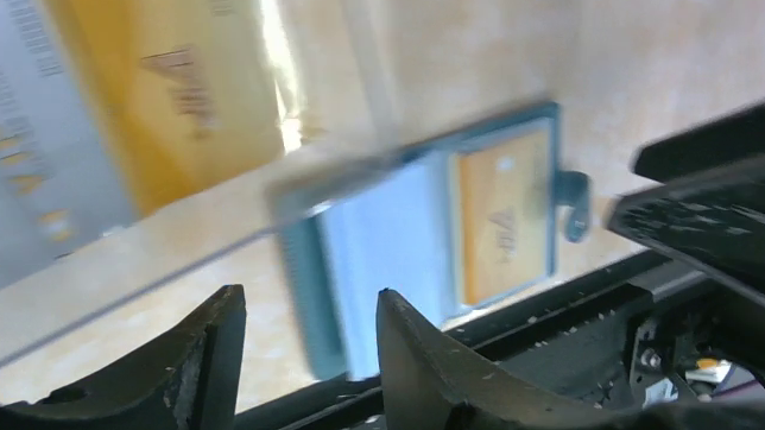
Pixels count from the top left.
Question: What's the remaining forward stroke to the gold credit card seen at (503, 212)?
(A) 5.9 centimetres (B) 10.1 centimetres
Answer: B

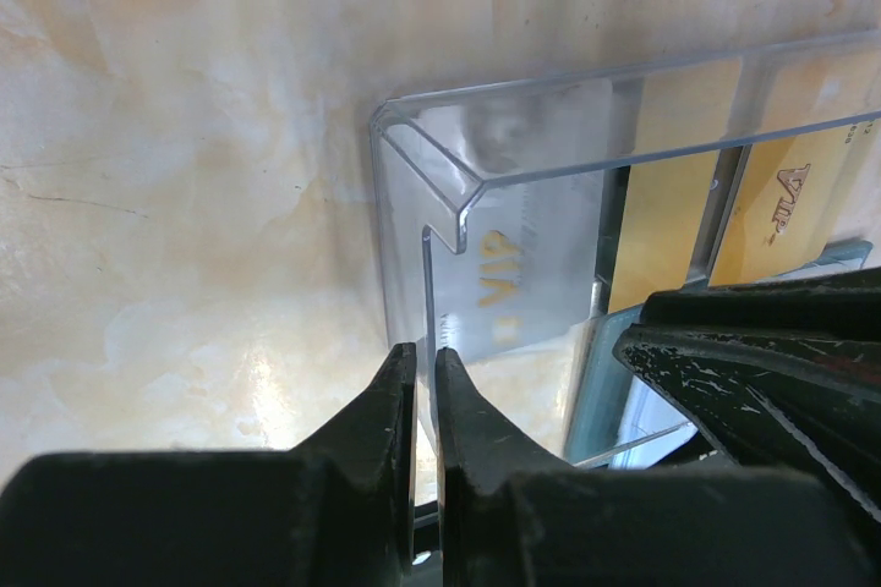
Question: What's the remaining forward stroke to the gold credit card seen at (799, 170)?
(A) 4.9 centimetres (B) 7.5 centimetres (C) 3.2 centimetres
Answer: B

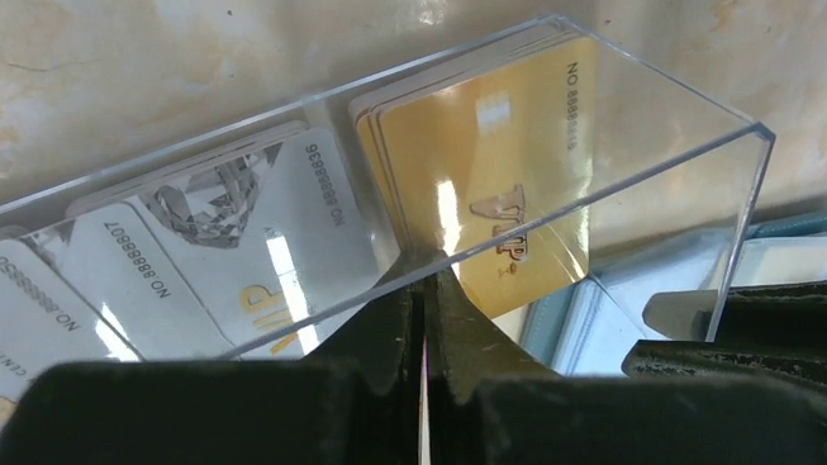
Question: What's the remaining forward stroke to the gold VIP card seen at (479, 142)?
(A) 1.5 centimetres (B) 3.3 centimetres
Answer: A

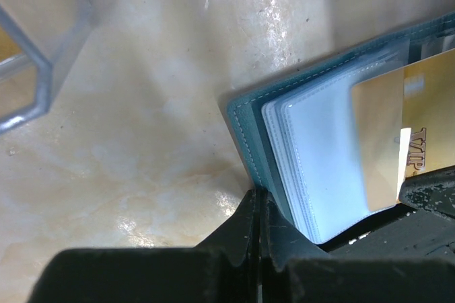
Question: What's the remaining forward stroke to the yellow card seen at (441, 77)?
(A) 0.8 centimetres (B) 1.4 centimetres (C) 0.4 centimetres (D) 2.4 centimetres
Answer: D

